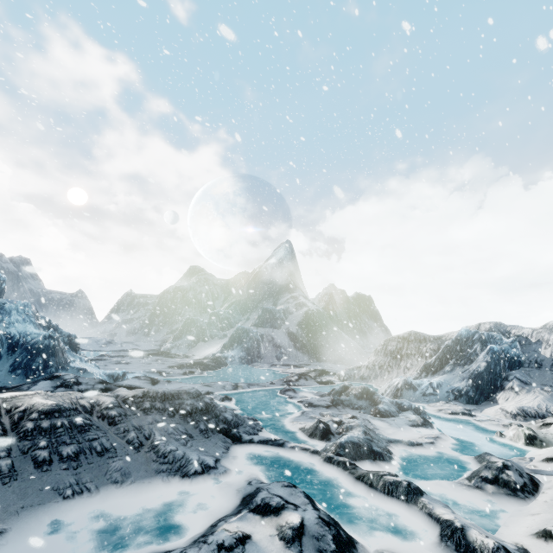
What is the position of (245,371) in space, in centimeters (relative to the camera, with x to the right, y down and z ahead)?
(-377, 1174, 3400)

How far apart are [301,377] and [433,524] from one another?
18625 millimetres

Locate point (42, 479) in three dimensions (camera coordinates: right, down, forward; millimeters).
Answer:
(-4910, 4257, 5809)

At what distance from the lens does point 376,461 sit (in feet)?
26.5

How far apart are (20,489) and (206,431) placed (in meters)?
4.42

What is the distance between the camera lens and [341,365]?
41688 millimetres

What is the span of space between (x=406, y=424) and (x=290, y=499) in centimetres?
886

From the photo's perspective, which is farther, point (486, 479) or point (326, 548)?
point (486, 479)

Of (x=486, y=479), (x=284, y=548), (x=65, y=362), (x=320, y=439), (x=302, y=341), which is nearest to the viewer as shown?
(x=284, y=548)

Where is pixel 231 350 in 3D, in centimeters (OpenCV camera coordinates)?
(-718, 1169, 4375)

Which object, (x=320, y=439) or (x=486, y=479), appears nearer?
(x=486, y=479)

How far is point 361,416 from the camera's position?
13203 millimetres

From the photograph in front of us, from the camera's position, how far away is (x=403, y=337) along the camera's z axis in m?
28.5

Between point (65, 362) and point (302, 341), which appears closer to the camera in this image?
point (65, 362)

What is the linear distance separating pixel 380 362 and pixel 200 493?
25.1 m

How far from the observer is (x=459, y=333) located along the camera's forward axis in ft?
75.3

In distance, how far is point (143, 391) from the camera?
952cm

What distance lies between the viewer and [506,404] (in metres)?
15.8

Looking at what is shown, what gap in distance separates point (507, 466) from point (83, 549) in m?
9.54

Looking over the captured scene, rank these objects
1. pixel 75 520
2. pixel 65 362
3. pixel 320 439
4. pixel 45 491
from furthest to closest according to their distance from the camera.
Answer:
1. pixel 65 362
2. pixel 320 439
3. pixel 45 491
4. pixel 75 520

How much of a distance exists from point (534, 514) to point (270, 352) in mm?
41506

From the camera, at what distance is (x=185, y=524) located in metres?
5.24

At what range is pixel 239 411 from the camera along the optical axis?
1330cm
